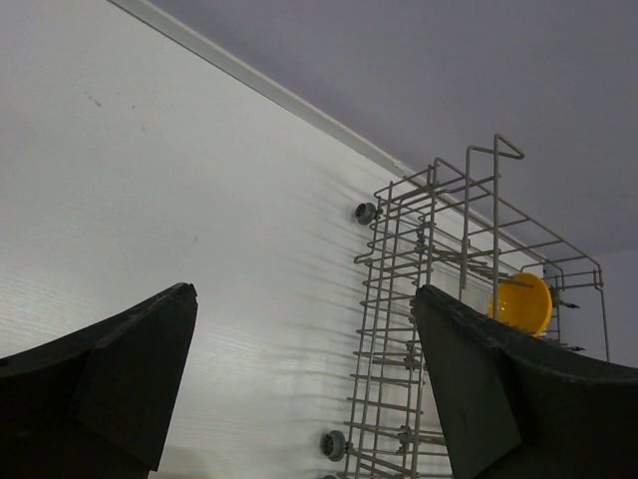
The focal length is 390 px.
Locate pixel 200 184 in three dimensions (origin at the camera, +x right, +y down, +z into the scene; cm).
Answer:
(-15.0, -7.5, 48.2)

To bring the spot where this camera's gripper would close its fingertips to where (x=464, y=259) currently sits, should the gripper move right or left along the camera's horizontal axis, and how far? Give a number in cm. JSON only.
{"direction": "right", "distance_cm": 16.0}

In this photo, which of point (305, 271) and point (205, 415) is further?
point (305, 271)

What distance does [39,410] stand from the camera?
6.7cm

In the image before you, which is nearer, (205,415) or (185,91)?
(205,415)

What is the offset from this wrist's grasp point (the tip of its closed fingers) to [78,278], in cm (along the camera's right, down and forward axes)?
(-23.7, 1.7, 23.6)

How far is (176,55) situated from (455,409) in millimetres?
541

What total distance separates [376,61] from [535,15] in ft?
0.624

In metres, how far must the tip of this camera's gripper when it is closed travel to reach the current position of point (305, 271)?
0.394

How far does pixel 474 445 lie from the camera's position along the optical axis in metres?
0.093

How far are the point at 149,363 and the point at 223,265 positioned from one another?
37.5 cm

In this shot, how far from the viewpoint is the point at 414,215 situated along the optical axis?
2.248 ft

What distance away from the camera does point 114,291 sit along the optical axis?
40.1 cm

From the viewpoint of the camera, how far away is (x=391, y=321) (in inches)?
23.63

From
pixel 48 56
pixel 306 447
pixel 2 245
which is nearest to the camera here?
pixel 2 245

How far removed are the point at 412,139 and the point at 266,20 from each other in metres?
0.293

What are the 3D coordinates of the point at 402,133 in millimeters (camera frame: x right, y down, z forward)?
(133, -185, 644)

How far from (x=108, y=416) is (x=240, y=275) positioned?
0.402 metres

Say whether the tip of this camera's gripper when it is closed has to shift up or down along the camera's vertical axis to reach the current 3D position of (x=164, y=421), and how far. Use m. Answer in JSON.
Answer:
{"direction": "down", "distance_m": 0.038}

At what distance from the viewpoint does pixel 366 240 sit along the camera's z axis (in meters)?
0.621

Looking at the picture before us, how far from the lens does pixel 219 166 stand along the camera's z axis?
503 mm

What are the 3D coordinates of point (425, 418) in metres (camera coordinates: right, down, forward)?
(0.156, 0.261, 0.583)

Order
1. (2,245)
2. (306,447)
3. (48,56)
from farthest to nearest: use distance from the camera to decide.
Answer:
(306,447) > (48,56) > (2,245)

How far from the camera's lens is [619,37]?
43.4 cm

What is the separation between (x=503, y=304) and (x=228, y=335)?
507 millimetres

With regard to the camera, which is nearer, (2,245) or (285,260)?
(2,245)

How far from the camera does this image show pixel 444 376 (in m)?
0.115
